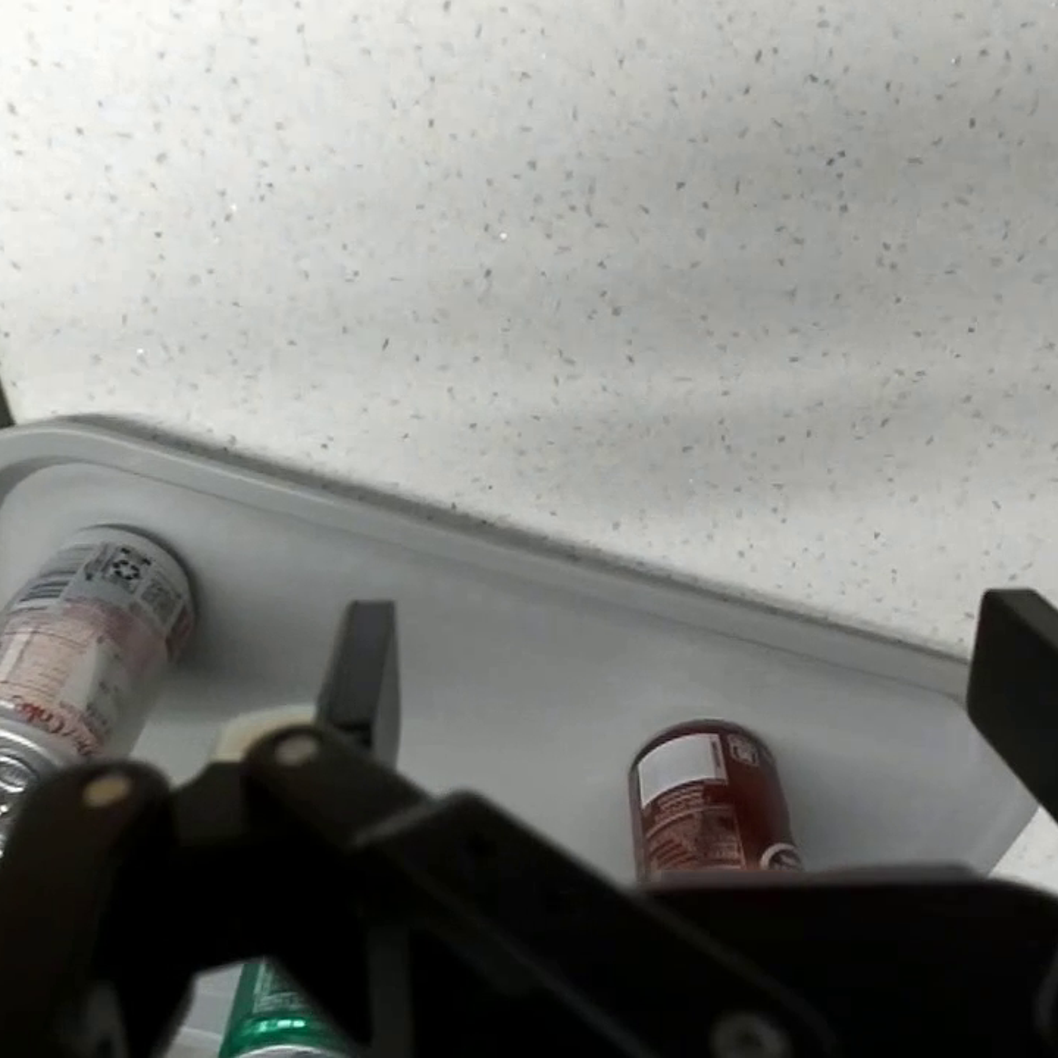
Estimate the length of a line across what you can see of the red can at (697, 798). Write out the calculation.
True span ~ 5.4 cm
Edge pixels: (630, 804), (782, 792)
Span in pixels = sqrt((782 - 630)**2 + (804 - 792)**2) = 152 px
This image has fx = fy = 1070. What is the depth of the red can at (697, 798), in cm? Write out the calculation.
Depth = focal length * true span / span in pixels = 1070 * 5.4 / 152 = 38.0 cm
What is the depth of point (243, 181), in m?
0.320
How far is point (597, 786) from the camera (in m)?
0.426
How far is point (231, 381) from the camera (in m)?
0.353
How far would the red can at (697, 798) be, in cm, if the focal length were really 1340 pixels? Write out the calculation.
Depth = focal length * true span / span in pixels = 1340 * 5.4 / 152 = 47.6 cm
